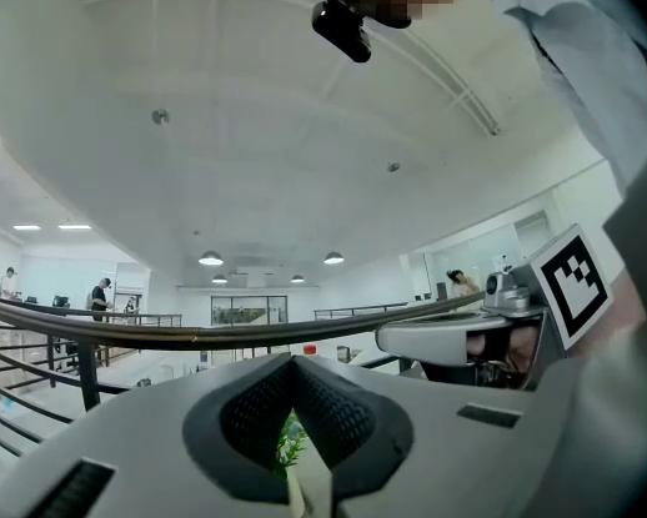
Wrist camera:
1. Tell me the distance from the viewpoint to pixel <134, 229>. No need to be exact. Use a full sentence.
In camera coordinates, pixel <134, 229> has a depth of 240 cm.
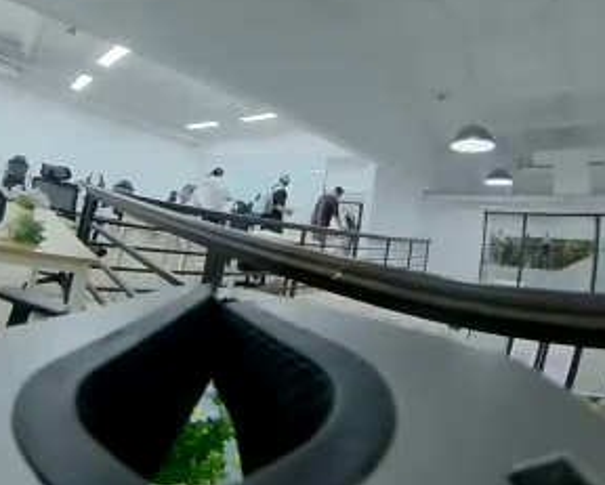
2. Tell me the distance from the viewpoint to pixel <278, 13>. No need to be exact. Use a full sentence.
In camera coordinates, pixel <278, 13> has a depth of 267 cm.
